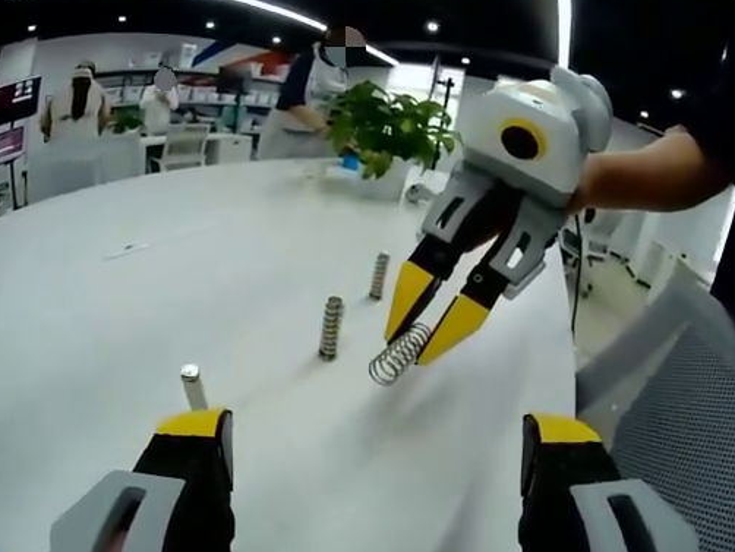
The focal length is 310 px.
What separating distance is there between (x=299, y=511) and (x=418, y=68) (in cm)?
590.1

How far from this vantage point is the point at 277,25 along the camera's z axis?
3.899 meters

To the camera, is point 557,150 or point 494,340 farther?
point 494,340

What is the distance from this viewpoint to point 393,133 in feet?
2.420

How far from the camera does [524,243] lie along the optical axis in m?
0.171

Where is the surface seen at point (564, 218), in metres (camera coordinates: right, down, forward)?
(0.126, -0.037, 0.167)

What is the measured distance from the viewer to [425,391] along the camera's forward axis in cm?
23.8

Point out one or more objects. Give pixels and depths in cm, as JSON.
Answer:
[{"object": "plant", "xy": [390, 128], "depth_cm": 73.9}, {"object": "bare pin", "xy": [191, 384], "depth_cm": 14.3}]

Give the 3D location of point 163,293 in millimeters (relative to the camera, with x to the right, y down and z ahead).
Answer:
(-227, 20, 290)

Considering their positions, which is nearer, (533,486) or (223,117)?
(533,486)

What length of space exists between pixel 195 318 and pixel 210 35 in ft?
18.317

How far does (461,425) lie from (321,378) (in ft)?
0.378

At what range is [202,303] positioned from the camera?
0.956 ft

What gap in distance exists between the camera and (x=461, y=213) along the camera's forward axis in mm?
187

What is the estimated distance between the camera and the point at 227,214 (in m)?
0.549

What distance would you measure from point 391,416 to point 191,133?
9.590 feet

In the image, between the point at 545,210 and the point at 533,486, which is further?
the point at 545,210

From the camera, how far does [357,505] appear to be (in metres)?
0.143
